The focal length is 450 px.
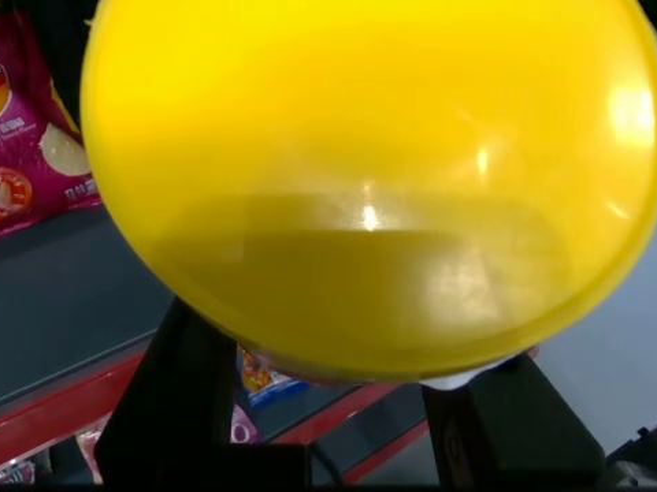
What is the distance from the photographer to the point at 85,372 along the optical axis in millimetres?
298

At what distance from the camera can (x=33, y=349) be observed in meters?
0.306

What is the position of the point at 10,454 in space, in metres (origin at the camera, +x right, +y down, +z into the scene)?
(-0.220, 0.145, 0.287)

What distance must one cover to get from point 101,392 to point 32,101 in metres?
0.253

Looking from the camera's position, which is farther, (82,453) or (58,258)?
(82,453)

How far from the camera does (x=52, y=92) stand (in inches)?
15.62

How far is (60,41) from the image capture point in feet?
1.343

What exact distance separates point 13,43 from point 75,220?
15.8 centimetres

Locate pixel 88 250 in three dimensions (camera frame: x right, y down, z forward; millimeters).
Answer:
(-208, 4, 369)

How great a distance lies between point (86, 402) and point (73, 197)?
18.7 cm

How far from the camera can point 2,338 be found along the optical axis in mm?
310

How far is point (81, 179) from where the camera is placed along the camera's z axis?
1.251ft

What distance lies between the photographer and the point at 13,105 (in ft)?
1.106

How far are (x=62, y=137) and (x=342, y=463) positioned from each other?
948 mm

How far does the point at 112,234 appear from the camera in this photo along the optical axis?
383mm

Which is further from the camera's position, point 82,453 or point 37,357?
point 82,453

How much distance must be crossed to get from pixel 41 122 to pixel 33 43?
0.086 meters

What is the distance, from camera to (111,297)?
34.0 centimetres

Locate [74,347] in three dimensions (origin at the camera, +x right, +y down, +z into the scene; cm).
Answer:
(-18.6, 7.5, 31.0)
